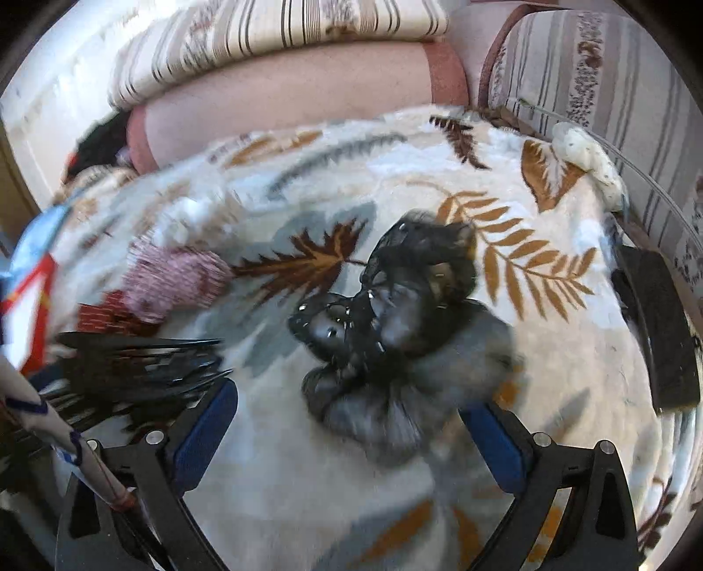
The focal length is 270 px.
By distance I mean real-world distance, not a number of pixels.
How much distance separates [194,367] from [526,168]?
1.320 feet

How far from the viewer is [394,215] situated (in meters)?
0.21

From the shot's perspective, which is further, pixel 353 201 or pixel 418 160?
pixel 418 160

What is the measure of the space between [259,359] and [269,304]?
41 millimetres

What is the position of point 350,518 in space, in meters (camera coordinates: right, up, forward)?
(0.002, -0.098, 0.094)

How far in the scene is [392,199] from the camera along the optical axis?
0.738ft

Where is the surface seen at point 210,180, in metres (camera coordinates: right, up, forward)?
(-0.184, 0.165, 0.304)

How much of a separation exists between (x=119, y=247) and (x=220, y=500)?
323mm

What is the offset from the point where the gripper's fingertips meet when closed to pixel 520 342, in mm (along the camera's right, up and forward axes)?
(101, 13, 5)

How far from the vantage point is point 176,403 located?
131mm

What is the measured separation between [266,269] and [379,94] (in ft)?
1.51

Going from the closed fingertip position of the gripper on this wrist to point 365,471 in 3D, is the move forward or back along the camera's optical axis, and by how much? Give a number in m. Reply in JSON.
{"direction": "back", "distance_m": 0.022}

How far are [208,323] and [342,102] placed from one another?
48.7 cm

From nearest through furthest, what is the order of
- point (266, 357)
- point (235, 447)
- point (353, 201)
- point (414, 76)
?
point (235, 447) < point (266, 357) < point (353, 201) < point (414, 76)

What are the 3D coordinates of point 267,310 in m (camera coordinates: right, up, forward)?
(-0.052, -0.005, 0.173)

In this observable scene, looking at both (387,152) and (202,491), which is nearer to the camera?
(202,491)

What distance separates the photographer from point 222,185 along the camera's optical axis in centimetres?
28.6

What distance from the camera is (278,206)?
24.6cm

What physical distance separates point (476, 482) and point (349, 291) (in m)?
0.13

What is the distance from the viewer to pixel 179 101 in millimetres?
367

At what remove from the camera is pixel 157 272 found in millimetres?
154

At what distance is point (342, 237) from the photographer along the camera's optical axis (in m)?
0.21

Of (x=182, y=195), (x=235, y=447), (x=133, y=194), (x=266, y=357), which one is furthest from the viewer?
(x=133, y=194)

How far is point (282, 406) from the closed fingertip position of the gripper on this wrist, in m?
0.04

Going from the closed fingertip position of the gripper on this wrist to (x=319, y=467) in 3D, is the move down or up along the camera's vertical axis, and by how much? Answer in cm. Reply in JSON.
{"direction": "down", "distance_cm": 4.1}

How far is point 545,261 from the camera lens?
172 millimetres

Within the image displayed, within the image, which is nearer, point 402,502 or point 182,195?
point 402,502
